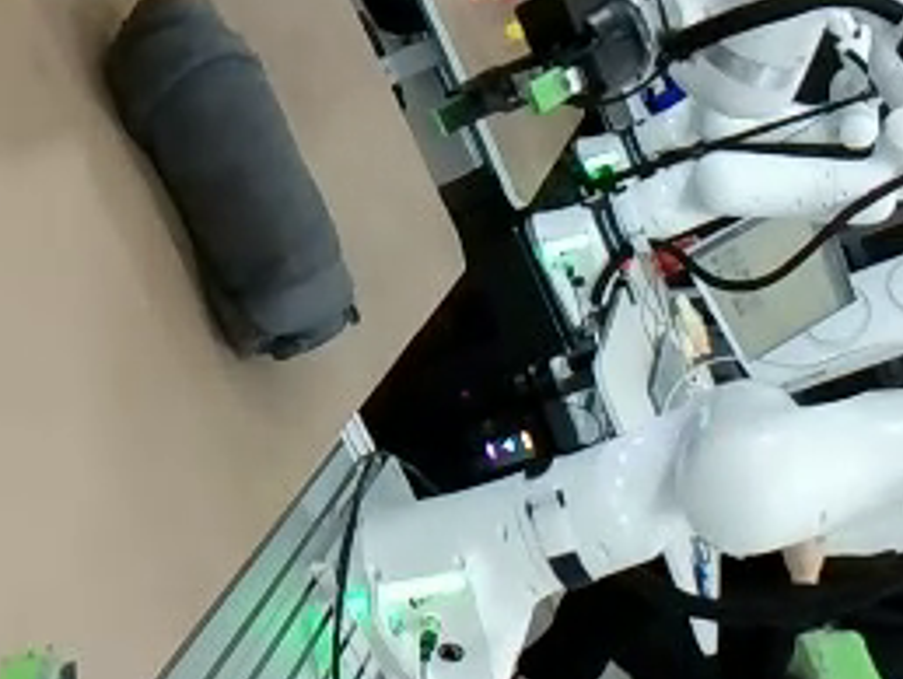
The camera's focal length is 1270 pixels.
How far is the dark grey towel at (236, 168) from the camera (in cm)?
68.8
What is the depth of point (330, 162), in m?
0.953
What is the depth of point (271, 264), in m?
0.669
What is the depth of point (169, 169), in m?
0.674
